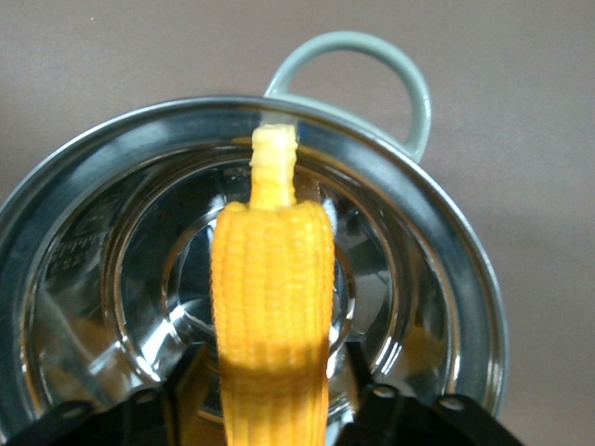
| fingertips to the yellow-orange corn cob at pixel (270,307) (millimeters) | 37 |
